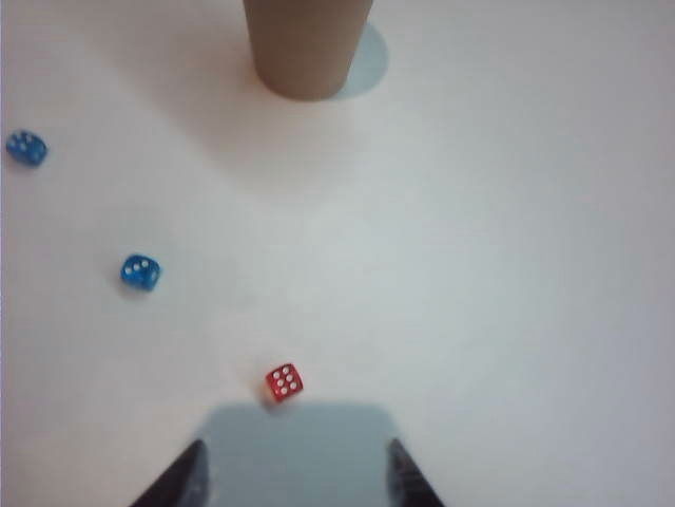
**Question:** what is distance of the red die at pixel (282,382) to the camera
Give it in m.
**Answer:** about 0.185 m

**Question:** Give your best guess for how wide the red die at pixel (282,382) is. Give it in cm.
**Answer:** about 1.2 cm

